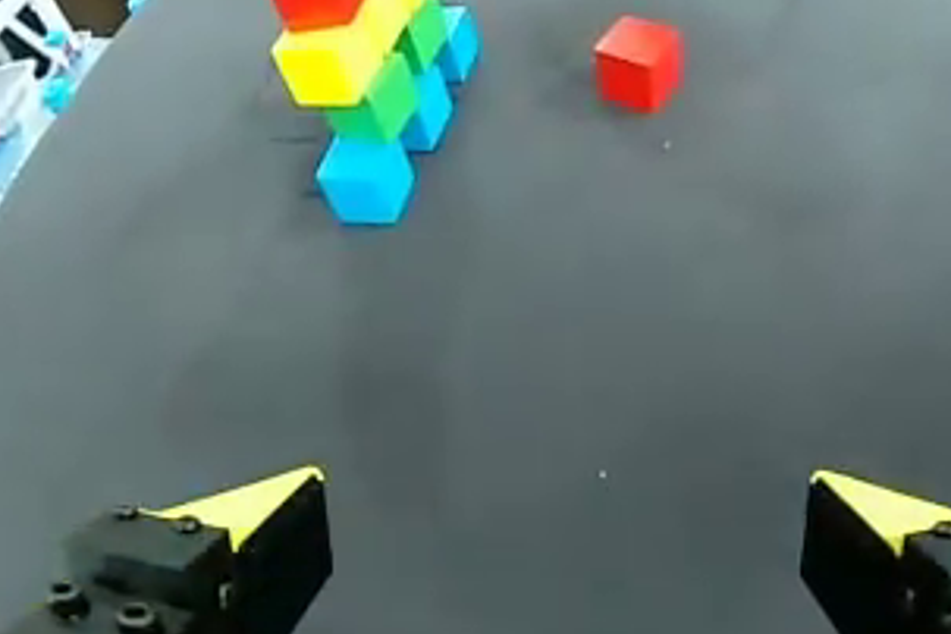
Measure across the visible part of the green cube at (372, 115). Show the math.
Physical span: about 3.7 cm
Opposite edges: (350, 136), (412, 79)
Apparent span = sqrt((412 - 350)^2 + (136 - 79)^2) = 84 px
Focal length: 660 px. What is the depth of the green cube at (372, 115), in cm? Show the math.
Depth = focal length * physical span / apparent span = 660 * 3.7 / 84 = 29.1 cm
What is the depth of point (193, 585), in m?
0.060
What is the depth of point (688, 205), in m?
0.279
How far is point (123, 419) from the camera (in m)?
0.246
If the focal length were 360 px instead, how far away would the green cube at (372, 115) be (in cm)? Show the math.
Depth = focal length * physical span / apparent span = 360 * 3.7 / 84 = 15.9 cm
